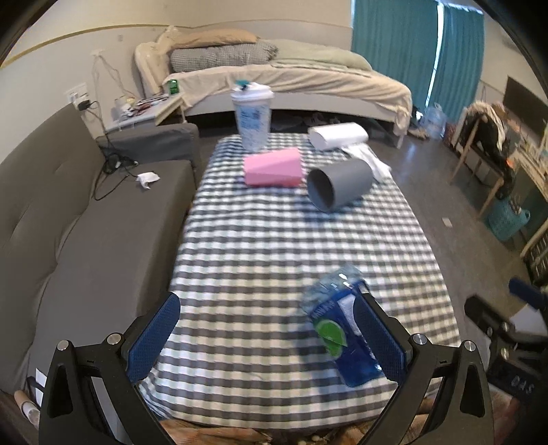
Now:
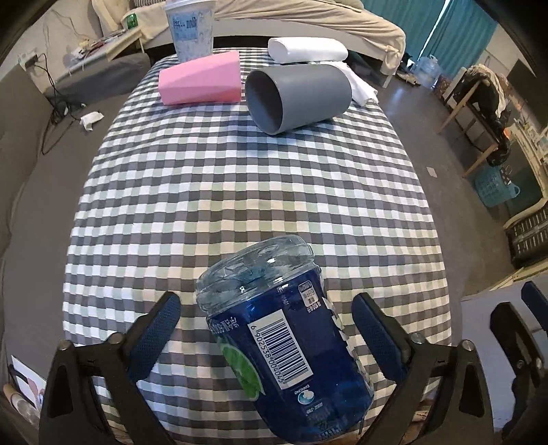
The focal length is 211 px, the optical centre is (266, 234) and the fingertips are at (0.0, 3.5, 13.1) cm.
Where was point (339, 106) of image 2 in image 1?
[366, 188]
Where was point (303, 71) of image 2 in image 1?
[345, 166]
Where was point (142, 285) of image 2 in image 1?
[251, 320]
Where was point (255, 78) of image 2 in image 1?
[314, 174]
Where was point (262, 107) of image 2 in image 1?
[317, 193]
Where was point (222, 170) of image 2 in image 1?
[297, 236]
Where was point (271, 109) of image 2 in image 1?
[324, 195]
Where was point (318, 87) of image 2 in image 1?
[354, 178]
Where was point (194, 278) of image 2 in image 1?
[288, 314]
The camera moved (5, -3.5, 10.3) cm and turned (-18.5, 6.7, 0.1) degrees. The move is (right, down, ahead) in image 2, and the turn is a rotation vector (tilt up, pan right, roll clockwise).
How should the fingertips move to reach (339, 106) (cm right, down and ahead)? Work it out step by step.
In image 1: (366, 188)
Lens distortion: too large to triangulate
Estimated depth ≈ 18.8 cm
Right of the camera ≈ 8.0 cm
Down from the camera ≈ -13.9 cm
From the fingertips = (right, down, depth) - fingertips = (8.0, -13.9, 18.8) - (0.0, 3.5, 13.1) = (8.0, -17.4, 5.7) cm
If I closed now, would that point be between the fingertips? no
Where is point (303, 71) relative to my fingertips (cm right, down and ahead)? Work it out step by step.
In image 1: (345, 166)
Lens distortion: large, but it has little effect on this depth
With the camera's turn undone = (345, 166) rotated by (18.5, -6.7, -0.1) degrees = (329, 83)
Disparity in x = 329 - 303 = 26 px
Pixels from centre = 329 - 266 = 63 px
Depth = (focal length * move right - pixels from centre * move ahead) / disparity = (211 * 5 - 63 * 10.3) / 26 = (1055 - 648.9) / 26 = 406.1 / 26 = 15.6 cm
Right of the camera ≈ 3.7 cm
Down from the camera ≈ -15.8 cm
From the fingertips = (right, down, depth) - fingertips = (3.7, -15.8, 15.6) - (0.0, 3.5, 13.1) = (3.7, -19.3, 2.5) cm
If I closed now, would that point be between the fingertips? no
